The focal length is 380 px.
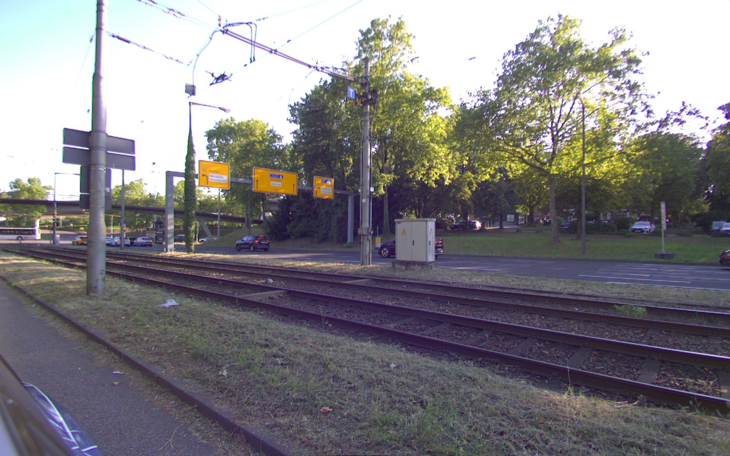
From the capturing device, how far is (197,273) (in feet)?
49.5

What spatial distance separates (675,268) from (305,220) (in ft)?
126

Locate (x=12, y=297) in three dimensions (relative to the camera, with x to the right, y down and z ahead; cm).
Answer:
(-831, 164, 909)

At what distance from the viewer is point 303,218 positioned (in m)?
49.0

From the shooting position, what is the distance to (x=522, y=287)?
9.88 m

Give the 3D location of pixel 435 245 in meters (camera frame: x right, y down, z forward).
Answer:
(2.65, 0.63, 13.20)

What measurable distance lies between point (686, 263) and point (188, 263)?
26884 millimetres

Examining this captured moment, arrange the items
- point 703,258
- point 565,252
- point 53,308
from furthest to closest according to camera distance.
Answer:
point 565,252 > point 703,258 > point 53,308

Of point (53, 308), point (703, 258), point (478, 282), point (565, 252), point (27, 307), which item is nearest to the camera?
point (53, 308)

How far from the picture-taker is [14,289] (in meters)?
10.0

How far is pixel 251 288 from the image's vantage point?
10549mm

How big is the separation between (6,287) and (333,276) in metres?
9.39

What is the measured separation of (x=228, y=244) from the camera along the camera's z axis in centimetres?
5866

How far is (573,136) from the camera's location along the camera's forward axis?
86.7 ft

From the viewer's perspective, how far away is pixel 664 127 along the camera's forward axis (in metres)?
24.8

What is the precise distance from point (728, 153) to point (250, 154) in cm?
5243

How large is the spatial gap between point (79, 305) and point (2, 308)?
81.2 inches

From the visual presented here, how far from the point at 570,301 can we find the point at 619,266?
13.7m

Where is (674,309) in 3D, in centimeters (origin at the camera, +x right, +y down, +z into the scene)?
(599, 152, 721)

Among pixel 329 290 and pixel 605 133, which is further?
pixel 605 133

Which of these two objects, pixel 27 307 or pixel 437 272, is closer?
pixel 27 307

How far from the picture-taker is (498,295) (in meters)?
9.29
